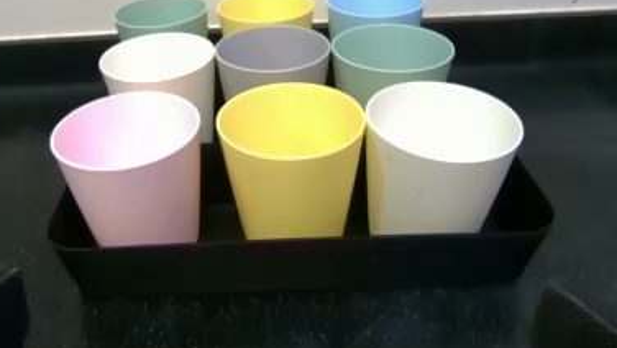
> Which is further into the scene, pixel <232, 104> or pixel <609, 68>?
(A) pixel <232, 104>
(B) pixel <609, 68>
B
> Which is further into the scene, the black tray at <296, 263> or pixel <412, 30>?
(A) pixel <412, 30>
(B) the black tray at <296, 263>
A
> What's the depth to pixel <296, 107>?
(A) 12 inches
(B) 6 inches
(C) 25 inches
A
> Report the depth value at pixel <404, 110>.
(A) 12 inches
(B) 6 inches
A
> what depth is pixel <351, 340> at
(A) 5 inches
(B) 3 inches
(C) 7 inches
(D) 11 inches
D
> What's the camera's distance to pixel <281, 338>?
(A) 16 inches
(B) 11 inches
B
